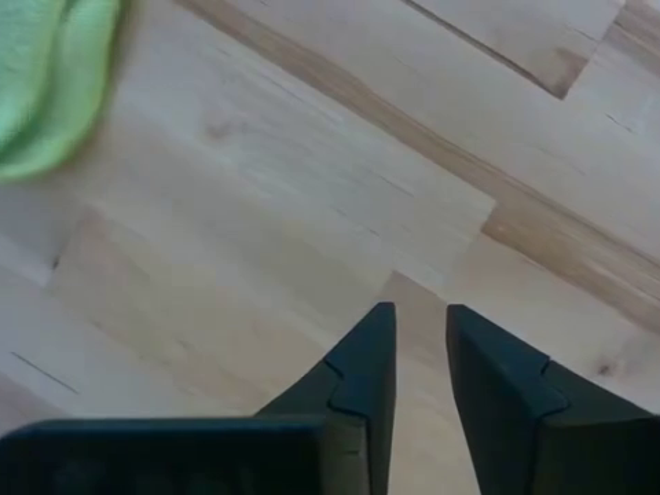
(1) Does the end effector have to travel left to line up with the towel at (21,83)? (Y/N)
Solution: Y.
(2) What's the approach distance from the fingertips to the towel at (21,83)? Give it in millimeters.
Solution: Approximately 92mm.
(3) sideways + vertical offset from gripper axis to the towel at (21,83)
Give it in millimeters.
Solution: Left 158mm, up 55mm.
